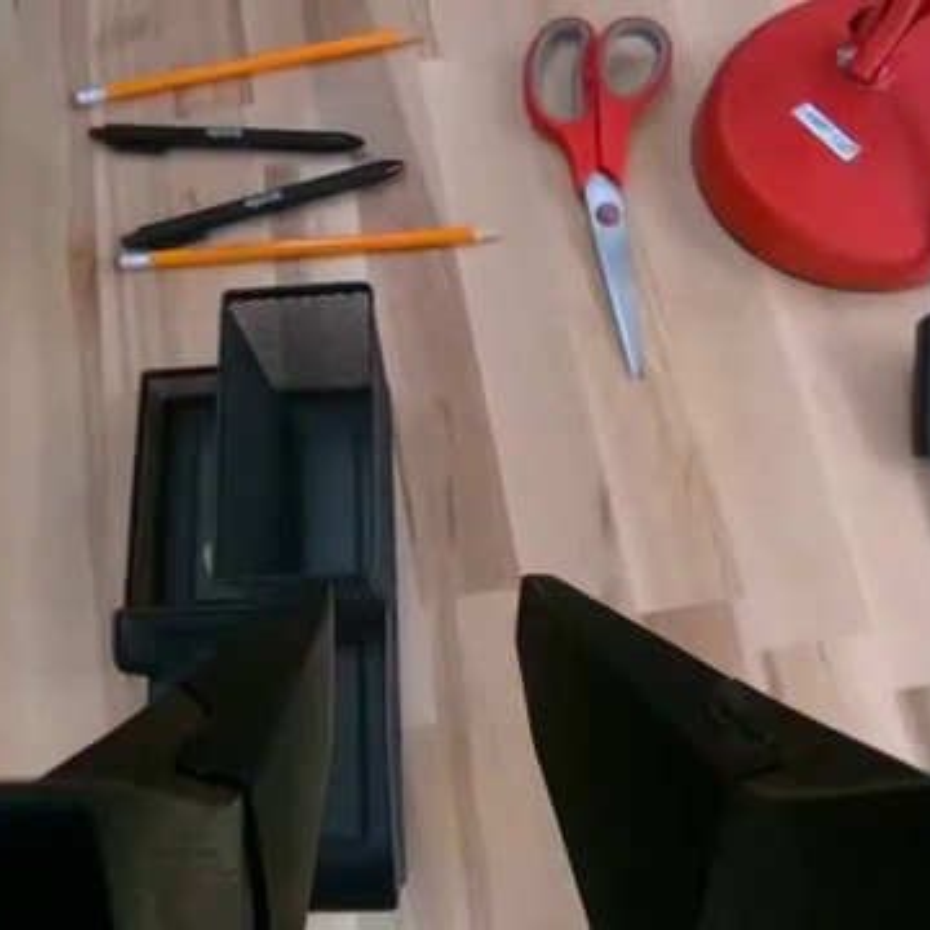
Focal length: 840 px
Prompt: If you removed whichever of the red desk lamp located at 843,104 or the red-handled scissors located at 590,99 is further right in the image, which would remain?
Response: the red-handled scissors

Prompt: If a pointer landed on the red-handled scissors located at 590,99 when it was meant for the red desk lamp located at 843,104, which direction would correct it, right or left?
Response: right

